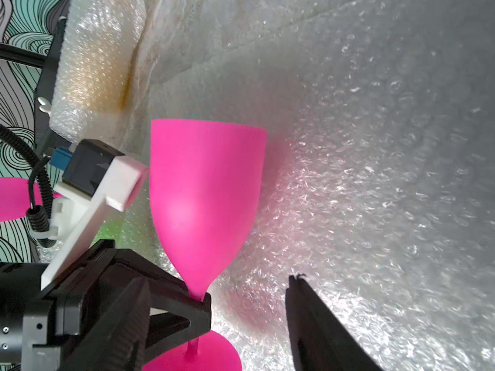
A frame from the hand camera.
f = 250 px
Question: The bubble wrap sheet at 378,46: left or right of the hand?
Answer: Right

Question: Give me the range from the camera to the bubble wrap sheet at 378,46. Report lengths in mm.
Answer: 157 mm

Question: wrist view, how much up or down to line the jaws with the bubble wrap sheet at 378,46 in mm?
Answer: Up 73 mm

